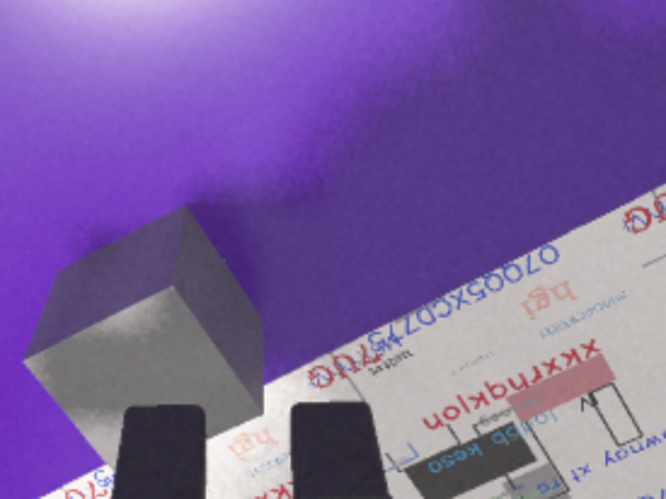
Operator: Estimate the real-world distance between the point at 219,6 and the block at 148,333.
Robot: Roughly 0.050 m.
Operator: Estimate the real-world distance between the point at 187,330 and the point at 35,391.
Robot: Roughly 0.051 m.
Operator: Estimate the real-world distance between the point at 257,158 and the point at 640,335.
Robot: Roughly 0.076 m.
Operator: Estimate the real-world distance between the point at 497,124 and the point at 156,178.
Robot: Roughly 0.056 m.
